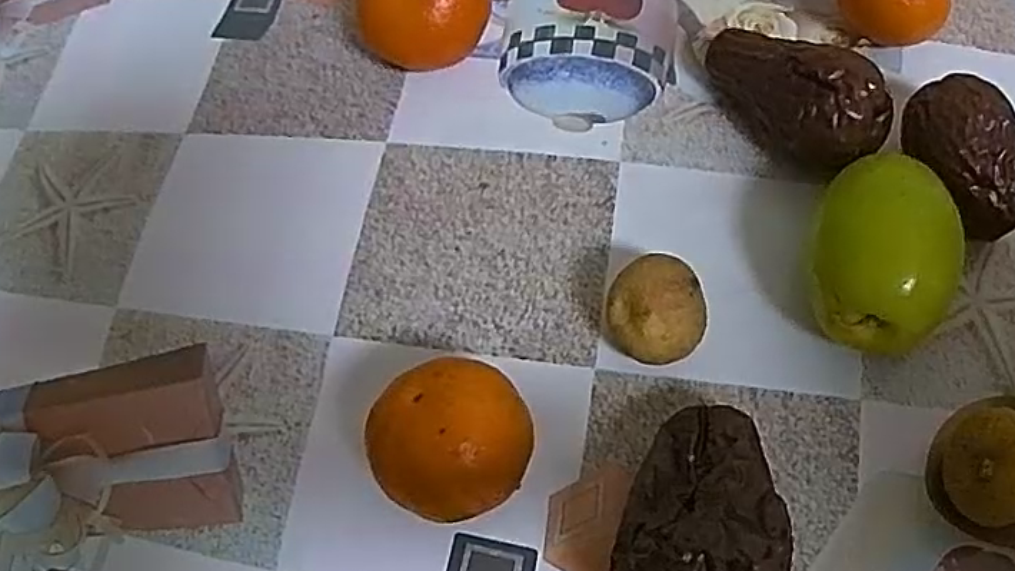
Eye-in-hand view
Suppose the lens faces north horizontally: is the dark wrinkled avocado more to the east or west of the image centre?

east

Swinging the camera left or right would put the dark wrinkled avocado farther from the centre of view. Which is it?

left

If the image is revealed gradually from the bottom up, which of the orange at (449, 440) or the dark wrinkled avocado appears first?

the dark wrinkled avocado

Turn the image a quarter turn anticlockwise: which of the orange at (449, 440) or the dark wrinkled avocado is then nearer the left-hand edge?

the orange

